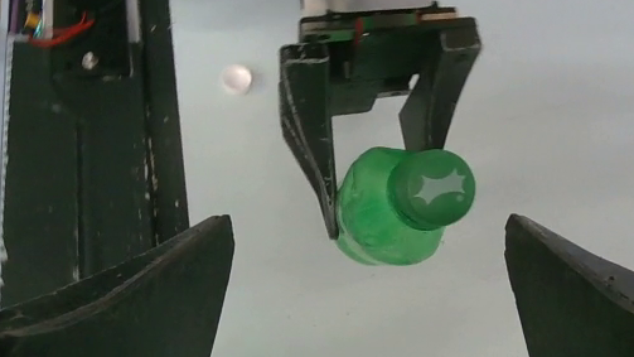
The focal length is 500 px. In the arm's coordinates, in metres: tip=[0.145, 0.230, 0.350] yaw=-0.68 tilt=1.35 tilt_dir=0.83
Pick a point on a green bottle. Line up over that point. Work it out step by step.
Green bottle: at (400, 197)
Spot straight below the gripper: (274, 346)
Gap right in the picture ≈ 0.021 m
Gap up in the picture ≈ 0.023 m
Picture right, in the arm's axes = (cos(yaw), sin(yaw)) = (cos(-0.68), sin(-0.68)) = (0.778, -0.629)
Picture up, in the arm's axes = (-sin(yaw), cos(yaw)) = (0.629, 0.778)
Move = gap right · picture right + gap up · picture up = 0.021 · (0.778, -0.629) + 0.023 · (0.629, 0.778) = (0.031, 0.005) m
Target = tip + move = (0.145, 0.230) + (0.031, 0.005) = (0.176, 0.235) m
Distance to move = √(0.031² + 0.005²) = 0.031 m
Already lined up (within 0.02 m)? 0.031 ≥ 0.02, so no
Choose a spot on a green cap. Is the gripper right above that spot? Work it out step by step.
Green cap: at (431, 184)
Spot straight below the gripper: (274, 346)
Gap right in the picture ≈ 0.030 m
Gap up in the picture ≈ 0.025 m
Picture right, in the arm's axes = (cos(yaw), sin(yaw)) = (cos(-0.68), sin(-0.68)) = (0.778, -0.629)
Picture up, in the arm's axes = (-sin(yaw), cos(yaw)) = (0.629, 0.778)
Move = gap right · picture right + gap up · picture up = 0.030 · (0.778, -0.629) + 0.025 · (0.629, 0.778) = (0.039, 0.001) m
Target = tip + move = (0.145, 0.230) + (0.039, 0.001) = (0.184, 0.231) m
Distance to move = √(0.039² + 0.001²) = 0.039 m
Lined up (within 0.02 m)? 0.039 ≥ 0.02, so no
